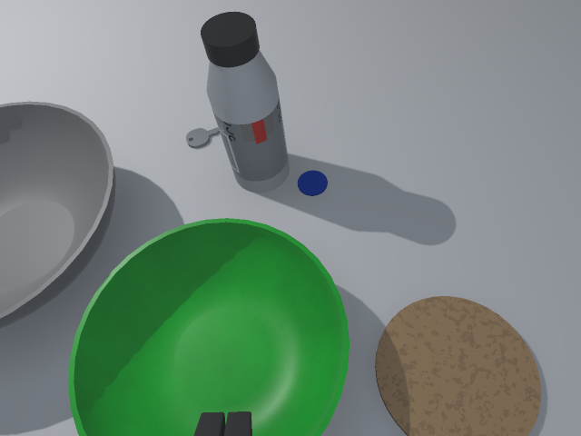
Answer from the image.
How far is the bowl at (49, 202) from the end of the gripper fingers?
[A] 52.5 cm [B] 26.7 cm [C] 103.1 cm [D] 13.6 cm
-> [B]
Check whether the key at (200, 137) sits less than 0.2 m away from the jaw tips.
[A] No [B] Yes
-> [A]
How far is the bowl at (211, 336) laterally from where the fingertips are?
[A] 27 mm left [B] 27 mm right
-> [A]
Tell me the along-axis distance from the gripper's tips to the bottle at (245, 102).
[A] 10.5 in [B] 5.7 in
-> [B]
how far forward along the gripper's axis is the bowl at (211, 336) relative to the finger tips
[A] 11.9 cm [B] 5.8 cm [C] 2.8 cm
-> [A]
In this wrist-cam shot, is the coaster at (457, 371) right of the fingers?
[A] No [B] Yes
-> [B]
